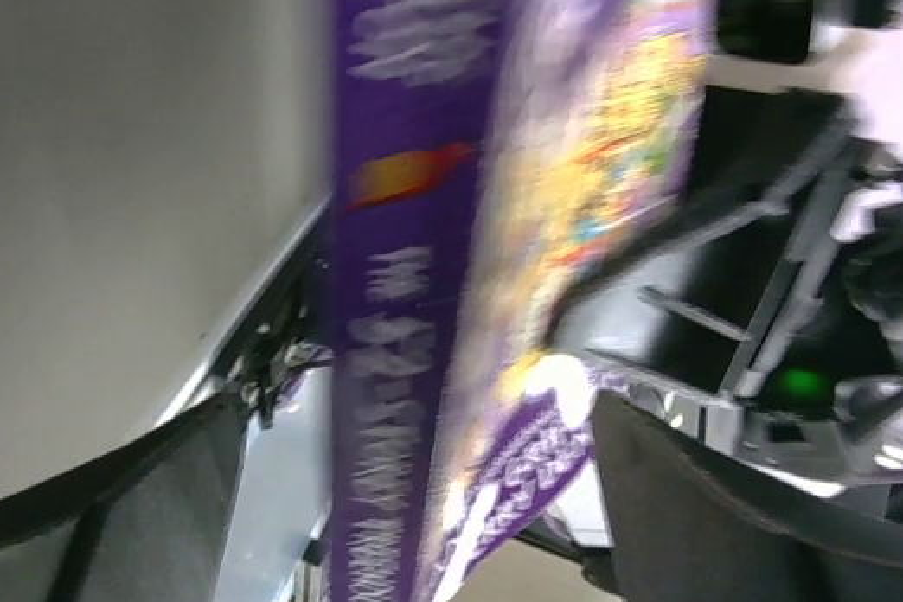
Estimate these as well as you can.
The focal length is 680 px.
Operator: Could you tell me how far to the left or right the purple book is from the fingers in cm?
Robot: right: 1.4 cm
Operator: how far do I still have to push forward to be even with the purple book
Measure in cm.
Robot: about 0.6 cm
